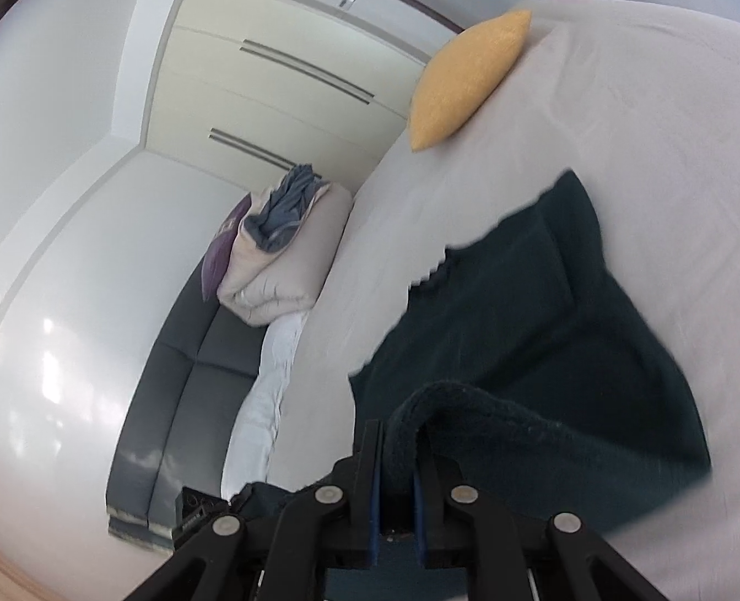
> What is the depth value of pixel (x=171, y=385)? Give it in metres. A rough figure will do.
That's 1.4 m.
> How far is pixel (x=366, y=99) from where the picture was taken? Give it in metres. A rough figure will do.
2.0 m.
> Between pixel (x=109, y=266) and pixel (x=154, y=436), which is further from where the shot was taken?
Pixel (x=109, y=266) lies farther out.
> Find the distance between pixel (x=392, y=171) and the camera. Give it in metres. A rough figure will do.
It's 1.2 m away.
